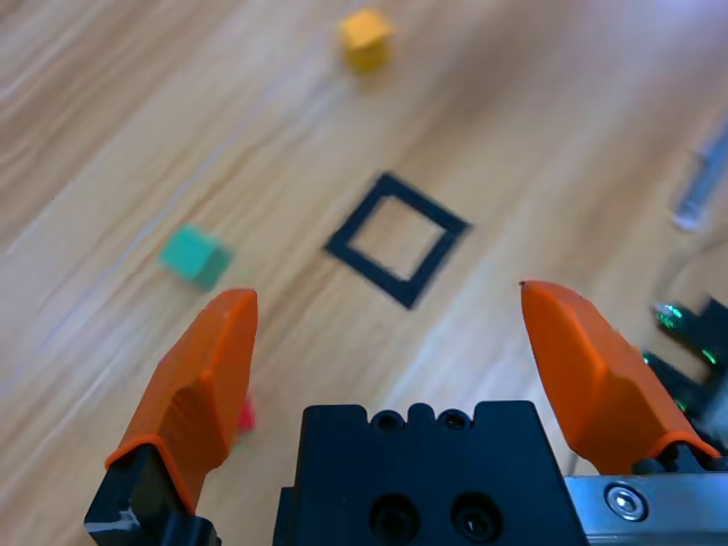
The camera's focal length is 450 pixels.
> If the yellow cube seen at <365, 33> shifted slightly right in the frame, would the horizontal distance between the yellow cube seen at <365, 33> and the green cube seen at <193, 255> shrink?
no
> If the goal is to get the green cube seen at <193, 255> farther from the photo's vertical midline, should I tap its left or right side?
right
